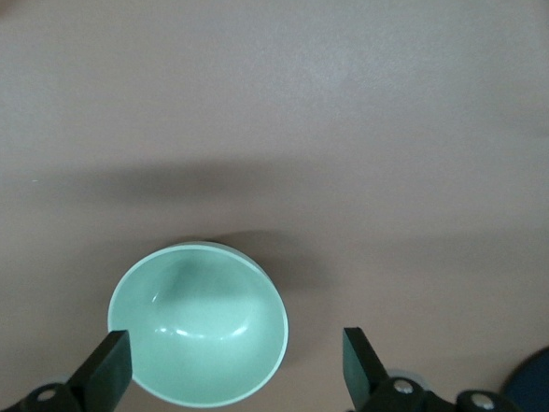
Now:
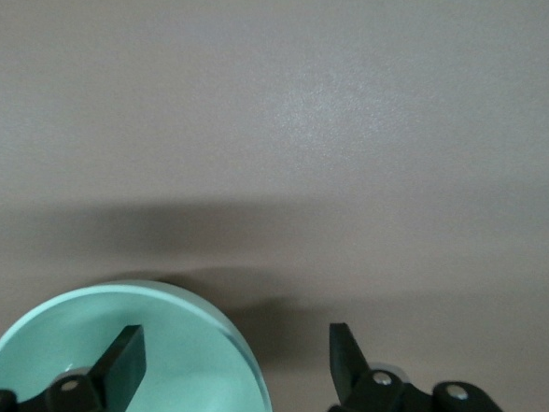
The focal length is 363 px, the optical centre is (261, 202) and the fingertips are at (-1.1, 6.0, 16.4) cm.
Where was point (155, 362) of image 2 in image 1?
[208, 290]
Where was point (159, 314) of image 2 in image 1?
[211, 261]
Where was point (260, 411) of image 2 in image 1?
[281, 328]
